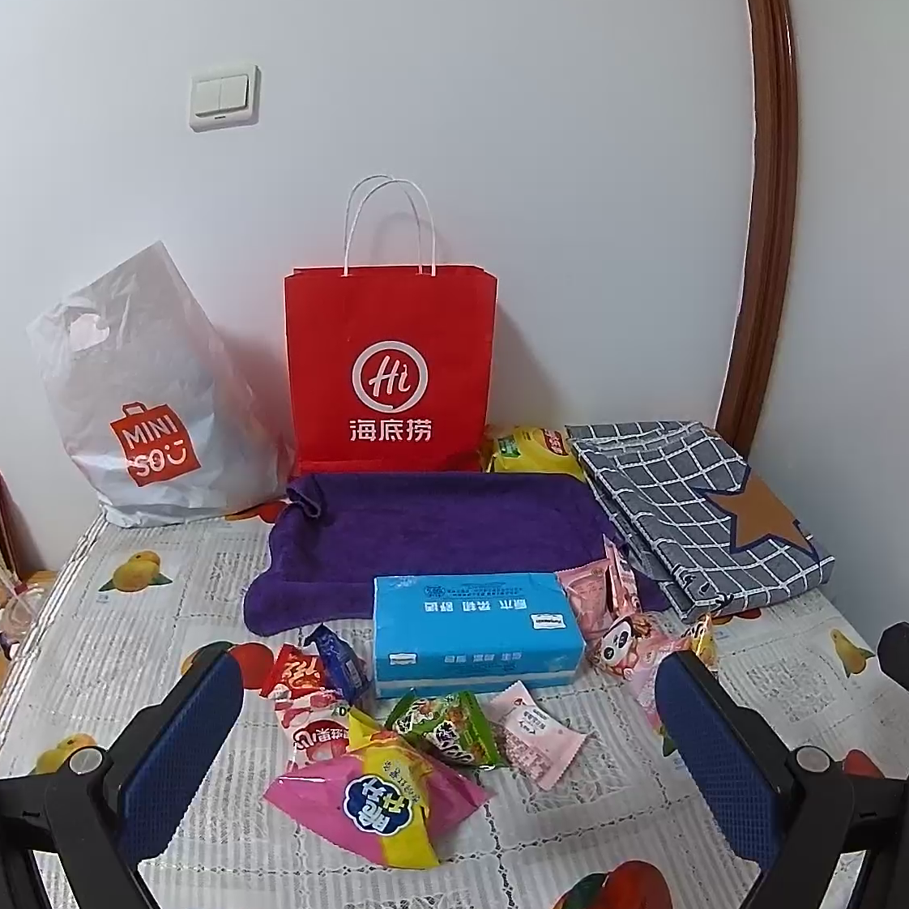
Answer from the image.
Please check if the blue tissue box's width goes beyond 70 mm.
yes

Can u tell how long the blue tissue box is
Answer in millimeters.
151

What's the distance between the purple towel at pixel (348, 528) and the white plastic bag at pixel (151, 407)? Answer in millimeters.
258

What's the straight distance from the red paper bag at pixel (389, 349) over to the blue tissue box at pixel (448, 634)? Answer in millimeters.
322

